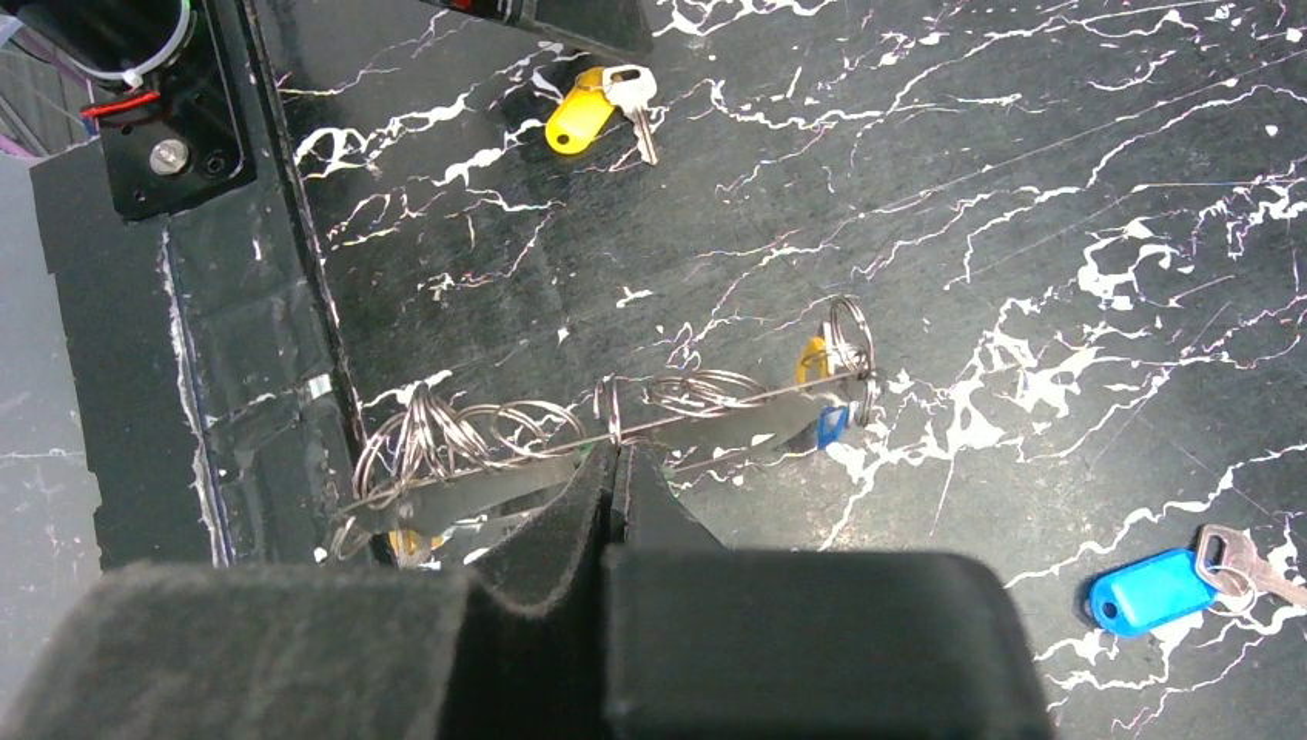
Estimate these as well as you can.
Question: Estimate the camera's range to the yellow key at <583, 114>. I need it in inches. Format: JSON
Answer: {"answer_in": 12.2}

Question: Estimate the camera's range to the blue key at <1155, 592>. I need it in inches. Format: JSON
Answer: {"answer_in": 9.6}

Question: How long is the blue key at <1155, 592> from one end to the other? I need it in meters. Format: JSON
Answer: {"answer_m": 0.041}

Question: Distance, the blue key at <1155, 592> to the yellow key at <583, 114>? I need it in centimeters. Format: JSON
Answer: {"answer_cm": 30.3}

